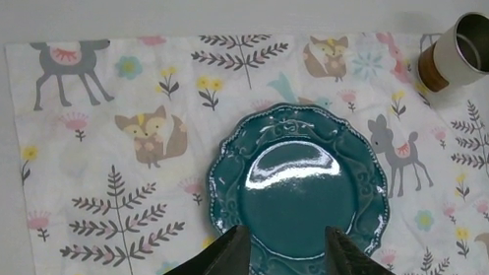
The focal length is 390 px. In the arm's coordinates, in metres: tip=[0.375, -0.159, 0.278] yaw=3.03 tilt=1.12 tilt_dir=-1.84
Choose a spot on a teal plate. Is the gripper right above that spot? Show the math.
Teal plate: at (295, 172)
Where the gripper would land: (216, 257)
Error right in the image ≈ 0.082 m
Error up in the image ≈ 0.092 m
Image right, in the arm's axes = (cos(yaw), sin(yaw)) = (cos(3.03), sin(3.03)) = (-0.994, 0.111)
Image up, in the arm's axes = (-sin(yaw), cos(yaw)) = (-0.111, -0.994)
Move = error right × image right + error up × image up = 0.082 × (-0.994, 0.111) + 0.092 × (-0.111, -0.994) = (-0.092, -0.082) m
Target = tip + move = (0.375, -0.159) + (-0.092, -0.082) = (0.283, -0.241) m
Length of the move = √((-0.092)² + (-0.082)²) = 0.123 m
Lined up (within 0.02 m)? 0.123 ≥ 0.02, so no
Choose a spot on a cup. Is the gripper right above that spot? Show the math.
Cup: at (477, 61)
Where the gripper would land: (216, 257)
Error right in the image ≈ 0.308 m
Error up in the image ≈ 0.242 m
Image right, in the arm's axes = (cos(yaw), sin(yaw)) = (cos(3.03), sin(3.03)) = (-0.994, 0.111)
Image up, in the arm's axes = (-sin(yaw), cos(yaw)) = (-0.111, -0.994)
Move = error right × image right + error up × image up = 0.308 × (-0.994, 0.111) + 0.242 × (-0.111, -0.994) = (-0.333, -0.206) m
Target = tip + move = (0.375, -0.159) + (-0.333, -0.206) = (0.042, -0.365) m
Length of the move = √((-0.333)² + (-0.206)²) = 0.392 m
Lined up (within 0.02 m)? 0.392 ≥ 0.02, so no
